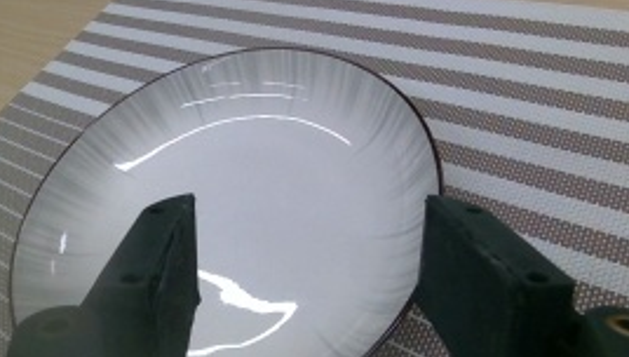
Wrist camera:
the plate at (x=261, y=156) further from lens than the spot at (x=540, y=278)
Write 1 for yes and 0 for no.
1

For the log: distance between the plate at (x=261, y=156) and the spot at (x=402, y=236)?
~8.4 centimeters.

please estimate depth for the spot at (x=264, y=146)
~24.8 centimeters.

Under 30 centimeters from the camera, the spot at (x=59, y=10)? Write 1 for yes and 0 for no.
0

